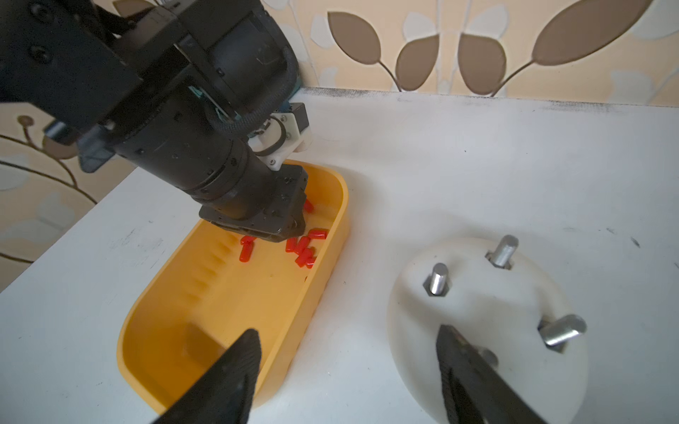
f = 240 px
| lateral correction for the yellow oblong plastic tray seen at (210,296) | 0.17 meters left |
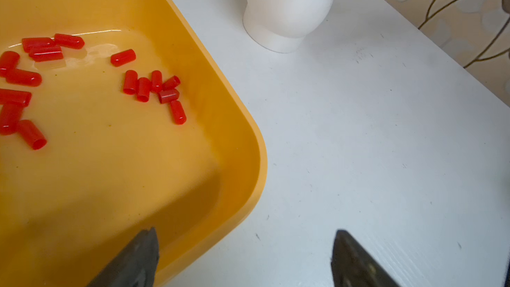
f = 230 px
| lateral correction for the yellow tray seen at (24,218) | 0.14 meters left |
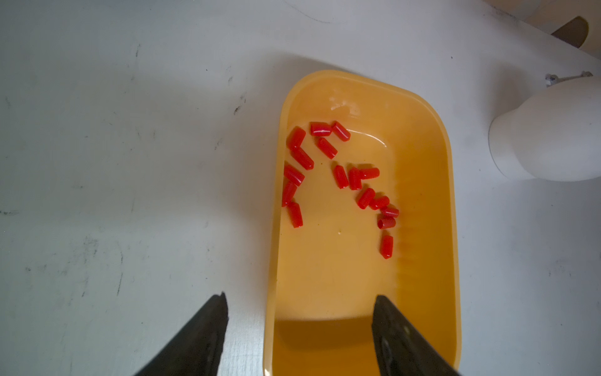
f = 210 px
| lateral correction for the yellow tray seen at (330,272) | 0.03 meters right |
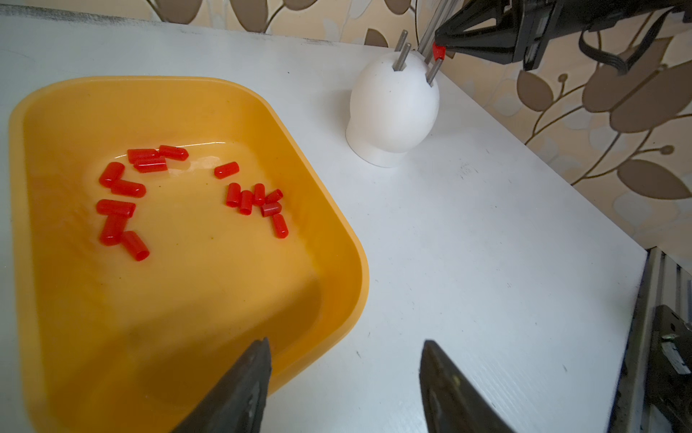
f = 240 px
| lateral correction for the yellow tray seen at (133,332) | 0.14 meters left |
